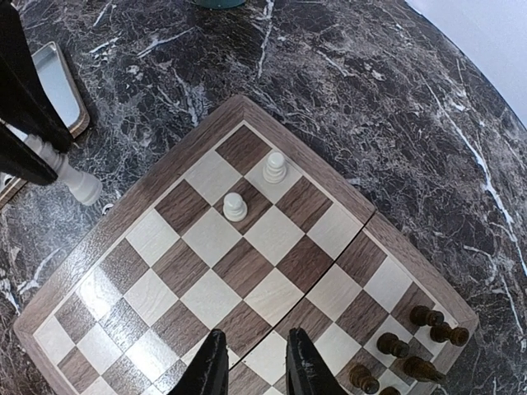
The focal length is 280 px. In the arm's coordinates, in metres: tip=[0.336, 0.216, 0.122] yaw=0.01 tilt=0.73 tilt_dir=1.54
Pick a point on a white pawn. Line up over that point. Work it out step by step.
White pawn: pixel (235, 207)
Spot straight below the gripper: (252, 313)
Offset right in the picture: about -0.010 m
Offset up in the picture: about 0.065 m
Picture right, in the arm's axes = (cos(yaw), sin(yaw)) = (cos(0.01), sin(0.01)) = (1.000, 0.010)
Picture up, in the arm's axes = (-sin(yaw), cos(yaw)) = (-0.010, 1.000)
Move = offset right * picture right + offset up * picture up = -0.010 * (1.000, 0.010) + 0.065 * (-0.010, 1.000) = (-0.011, 0.065) m
Goal = tip + move = (0.336, 0.216) + (-0.011, 0.065) = (0.325, 0.281) m
Distance to move = sqrt((-0.011)^2 + 0.065^2) = 0.066 m
Lined up before moving (within 0.02 m)? 0.066 >= 0.02, so no
